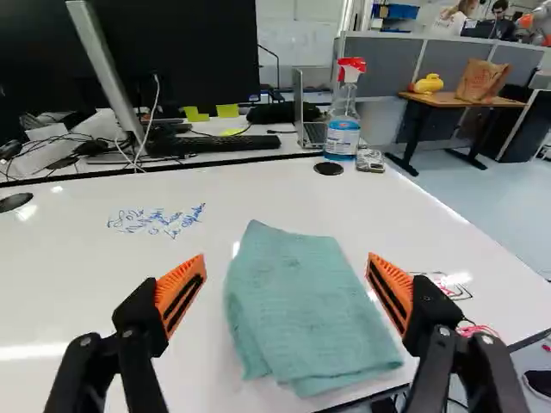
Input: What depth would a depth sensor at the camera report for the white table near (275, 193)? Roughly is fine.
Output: 508 mm
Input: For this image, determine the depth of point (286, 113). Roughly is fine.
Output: 974 mm
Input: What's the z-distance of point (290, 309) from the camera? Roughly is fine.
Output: 251 mm
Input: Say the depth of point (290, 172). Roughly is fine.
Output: 598 mm
